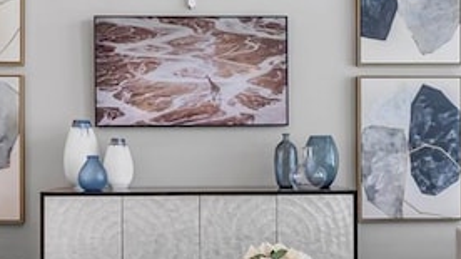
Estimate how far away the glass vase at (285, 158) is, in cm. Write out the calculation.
Opposite edges: (286, 133), (285, 189)
Physical size: about 35.4 cm
Apparent size = sqrt((286 - 285)^2 + (189 - 133)^2) = 56 px
Focal length: about 560 px
Distance = focal length * physical size / apparent size = 560 * 35.4 / 56 = 354.0 cm
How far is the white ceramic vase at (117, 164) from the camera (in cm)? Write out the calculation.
Opposite edges: (112, 137), (124, 190)
Physical size: about 34.7 cm
Apparent size = sqrt((124 - 112)^2 + (190 - 137)^2) = 54 px
Distance = focal length * physical size / apparent size = 560 * 34.7 / 54 = 359.9 cm
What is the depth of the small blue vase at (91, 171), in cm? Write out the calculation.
Opposite edges: (93, 154), (93, 193)
Physical size: about 23.8 cm
Apparent size = 193 - 154 = 39 px
Distance = focal length * physical size / apparent size = 560 * 23.8 / 39 = 341.7 cm
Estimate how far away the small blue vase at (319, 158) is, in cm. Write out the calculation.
Opposite edges: (321, 135), (321, 189)
Physical size: about 34.5 cm
Apparent size = 189 - 135 = 54 px
Distance = focal length * physical size / apparent size = 560 * 34.5 / 54 = 357.8 cm
